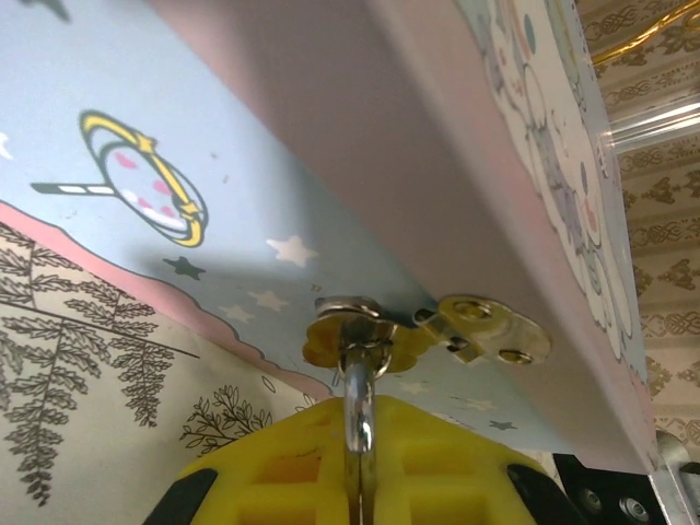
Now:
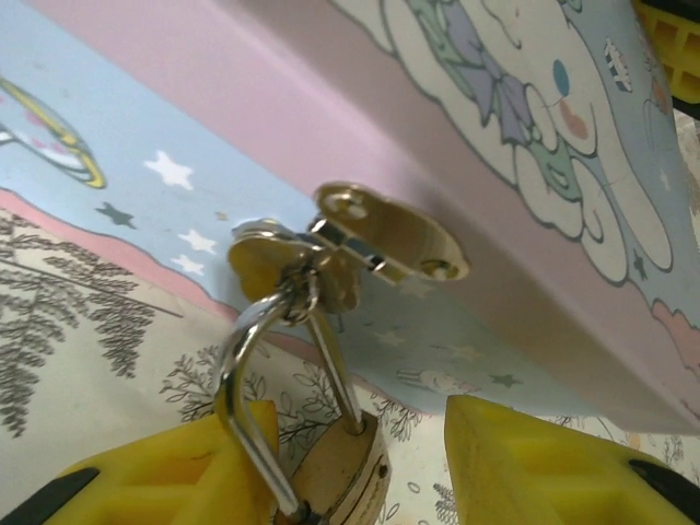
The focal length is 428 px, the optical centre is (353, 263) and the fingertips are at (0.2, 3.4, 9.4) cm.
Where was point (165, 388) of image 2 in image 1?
[185, 434]
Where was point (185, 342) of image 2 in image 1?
[198, 385]
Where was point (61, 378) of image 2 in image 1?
[87, 435]
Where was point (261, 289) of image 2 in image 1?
[317, 347]
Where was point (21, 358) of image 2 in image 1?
[44, 416]
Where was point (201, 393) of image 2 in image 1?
[218, 435]
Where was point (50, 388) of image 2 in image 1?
[76, 447]
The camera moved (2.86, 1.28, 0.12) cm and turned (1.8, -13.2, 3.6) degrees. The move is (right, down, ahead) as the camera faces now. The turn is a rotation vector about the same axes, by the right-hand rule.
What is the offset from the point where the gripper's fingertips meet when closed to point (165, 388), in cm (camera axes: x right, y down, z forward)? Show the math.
Same point in image 1: (185, 434)
Lens distortion: small
Without the rotation = (185, 434) rotated by (-1.8, 13.2, -3.6) degrees = (300, 446)
Shift in x = 300 − 165 = 135 px
Pixels from centre = 300 − 353 = -53 px
Depth = (focal length × move right − pixels from centre × move ahead) / shift = (428 × 2.86 − (-53) × 0.12) / 135 = (1224.08 − (-6.36)) / 135 = 1230.44 / 135 = 9.1 cm
Right of the camera = (x − centre x) × depth / focal length = (165 − 353) × 9.1 / 428 = -4.0 cm
Down from the camera = (y − centre y) × depth / focal length = (388 − 263) × 9.1 / 428 = 2.7 cm
From the fingertips = (right, down, depth) − fingertips = (-4.0, 2.7, 9.1) − (0.2, 3.4, 9.4) = (-4.2, -0.7, -0.3) cm
If I closed now, would that point be between the fingertips? maybe
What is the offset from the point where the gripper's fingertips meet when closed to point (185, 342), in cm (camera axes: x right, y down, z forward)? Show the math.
Same point in image 1: (198, 385)
Lens distortion: small
Without the rotation = (198, 385) rotated by (-1.8, 13.2, -3.6) degrees = (310, 399)
Shift in x = 310 − 185 = 125 px
Pixels from centre = 310 − 353 = -43 px
Depth = (focal length × move right − pixels from centre × move ahead) / shift = (428 × 2.86 − (-43) × 0.12) / 125 = (1224.08 − (-5.16)) / 125 = 1229.24 / 125 = 9.8 cm
Right of the camera = (x − centre x) × depth / focal length = (185 − 353) × 9.8 / 428 = -3.8 cm
Down from the camera = (y − centre y) × depth / focal length = (342 − 263) × 9.8 / 428 = 1.8 cm
From the fingertips = (right, down, depth) − fingertips = (-3.8, 1.8, 9.8) − (0.2, 3.4, 9.4) = (-4.0, -1.6, 0.4) cm
If I closed now, would that point be between the fingertips? maybe
